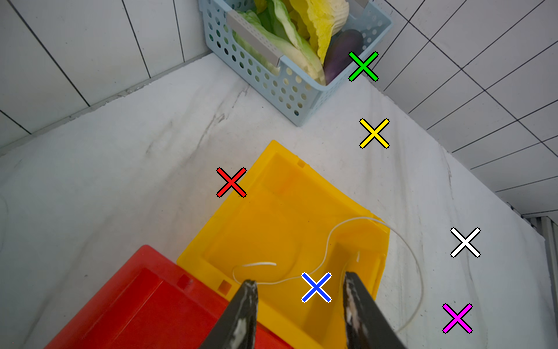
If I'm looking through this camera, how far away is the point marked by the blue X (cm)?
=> Approx. 21.4 cm
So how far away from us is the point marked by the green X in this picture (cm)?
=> Approx. 44.7 cm
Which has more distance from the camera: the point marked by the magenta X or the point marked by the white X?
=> The point marked by the white X
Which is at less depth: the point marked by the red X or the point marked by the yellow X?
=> The point marked by the red X
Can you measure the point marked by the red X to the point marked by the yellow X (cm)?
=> Approx. 26.5 cm
